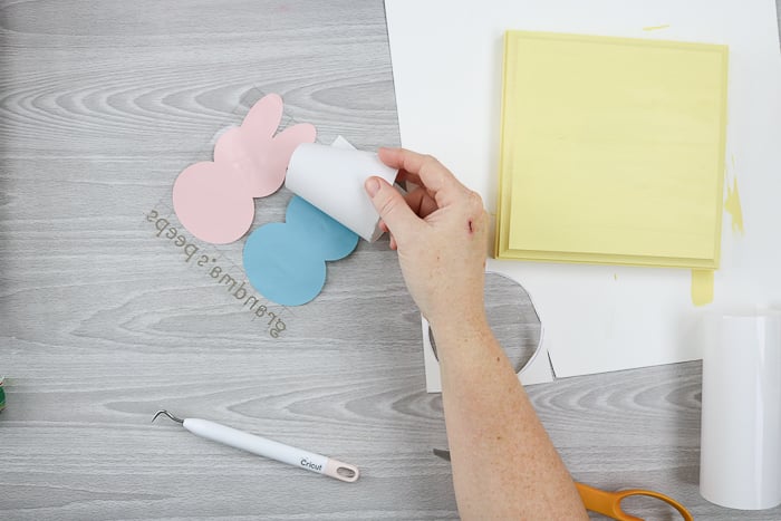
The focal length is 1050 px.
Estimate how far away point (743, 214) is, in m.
0.787
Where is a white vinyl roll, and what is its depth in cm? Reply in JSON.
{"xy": [338, 184], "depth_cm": 72.9}
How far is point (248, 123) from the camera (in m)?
0.762
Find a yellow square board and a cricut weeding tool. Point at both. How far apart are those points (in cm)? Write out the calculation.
Yellow square board: at (611, 150), depth ≈ 76.5 cm
Cricut weeding tool: at (268, 449), depth ≈ 74.4 cm
Difference in the image plane ≈ 32.7 cm
Depth difference = 76.5 − 74.4 = 2.1 cm
Total distance = √(difference in the image plane² + depth difference²) = √(32.7² + 2.1²) = 32.8 cm
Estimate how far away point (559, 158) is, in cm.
76.3
